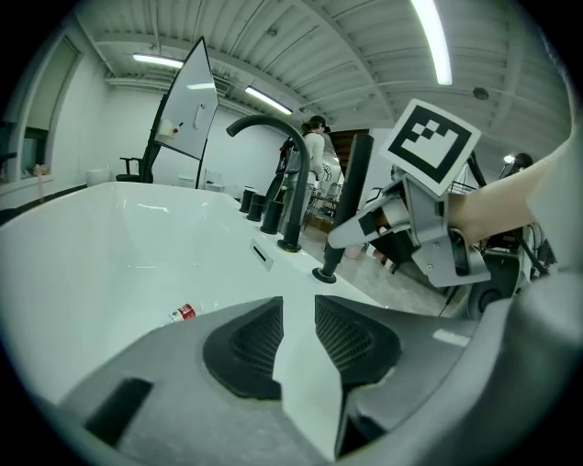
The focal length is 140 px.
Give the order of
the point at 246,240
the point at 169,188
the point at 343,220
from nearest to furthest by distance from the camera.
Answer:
the point at 343,220, the point at 246,240, the point at 169,188

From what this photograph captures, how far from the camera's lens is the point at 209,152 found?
118.50 inches

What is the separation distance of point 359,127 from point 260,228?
3.614 metres

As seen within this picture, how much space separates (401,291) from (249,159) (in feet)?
14.700

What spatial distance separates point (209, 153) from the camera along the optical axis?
3.017m

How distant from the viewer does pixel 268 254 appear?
0.297 metres

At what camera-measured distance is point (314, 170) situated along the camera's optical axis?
1323mm

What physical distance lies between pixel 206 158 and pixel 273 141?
2.023m

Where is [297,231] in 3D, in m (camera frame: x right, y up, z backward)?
(0.012, 0.003, -0.301)

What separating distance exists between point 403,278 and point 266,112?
5121 millimetres

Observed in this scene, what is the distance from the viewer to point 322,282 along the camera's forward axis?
0.214 metres

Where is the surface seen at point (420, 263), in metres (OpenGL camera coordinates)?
(0.123, -0.030, -0.101)

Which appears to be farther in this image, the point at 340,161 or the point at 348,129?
the point at 340,161

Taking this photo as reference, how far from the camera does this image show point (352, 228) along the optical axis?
0.481 feet

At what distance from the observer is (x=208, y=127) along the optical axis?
4.702 feet

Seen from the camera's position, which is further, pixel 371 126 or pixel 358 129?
pixel 358 129

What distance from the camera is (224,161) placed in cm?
332.4

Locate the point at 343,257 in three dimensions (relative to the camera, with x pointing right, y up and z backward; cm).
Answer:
(77.2, -36.2, -196.2)

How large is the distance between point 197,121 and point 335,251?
5.920ft

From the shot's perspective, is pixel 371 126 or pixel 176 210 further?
pixel 371 126

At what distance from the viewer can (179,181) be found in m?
2.456

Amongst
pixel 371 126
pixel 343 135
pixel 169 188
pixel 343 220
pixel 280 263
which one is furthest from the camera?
pixel 343 135

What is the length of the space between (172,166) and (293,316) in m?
4.102
